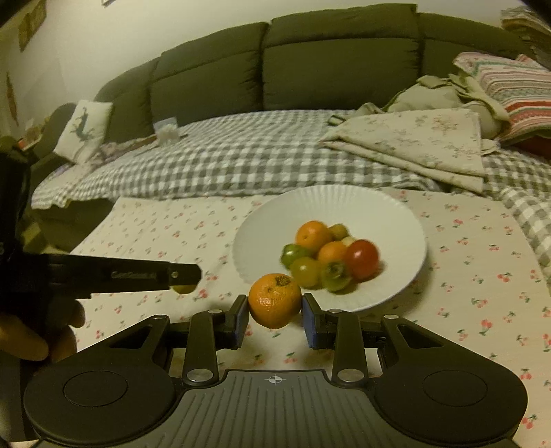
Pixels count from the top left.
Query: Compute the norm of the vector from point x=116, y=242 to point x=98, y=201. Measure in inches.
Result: about 12.5 inches
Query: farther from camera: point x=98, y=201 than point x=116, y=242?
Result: yes
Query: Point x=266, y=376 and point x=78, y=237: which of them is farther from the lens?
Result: point x=78, y=237
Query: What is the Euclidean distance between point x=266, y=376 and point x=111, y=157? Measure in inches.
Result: about 43.1 inches
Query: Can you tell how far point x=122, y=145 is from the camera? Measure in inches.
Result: about 38.4 inches
